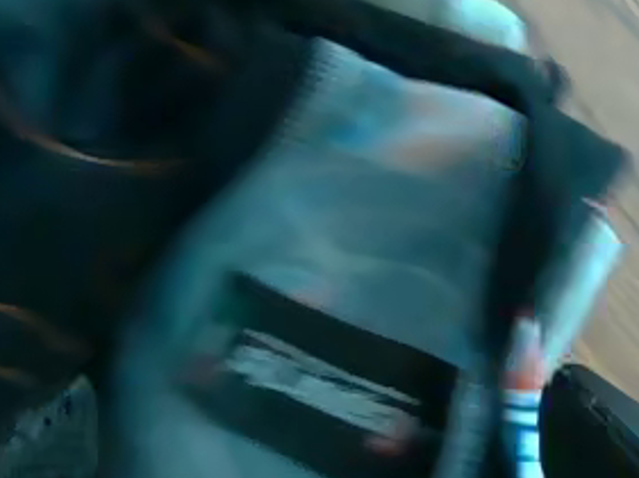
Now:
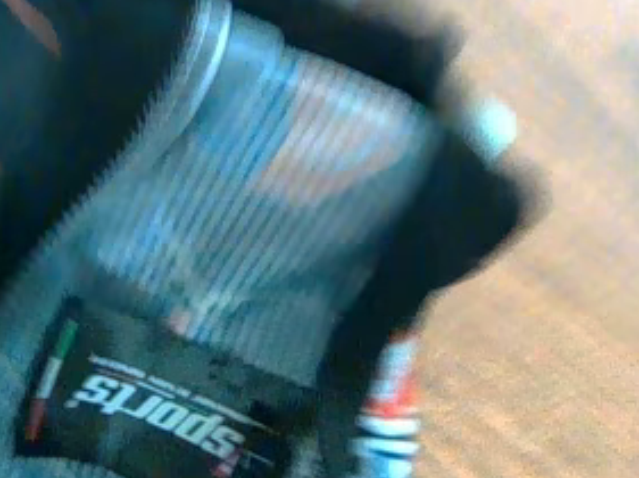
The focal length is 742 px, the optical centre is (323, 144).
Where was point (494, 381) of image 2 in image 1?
hidden
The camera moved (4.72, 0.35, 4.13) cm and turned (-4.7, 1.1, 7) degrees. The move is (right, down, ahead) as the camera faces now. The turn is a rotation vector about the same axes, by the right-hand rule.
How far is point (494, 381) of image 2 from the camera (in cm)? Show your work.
In image 1: hidden, so can't triangulate
Depth ~ 26.0 cm
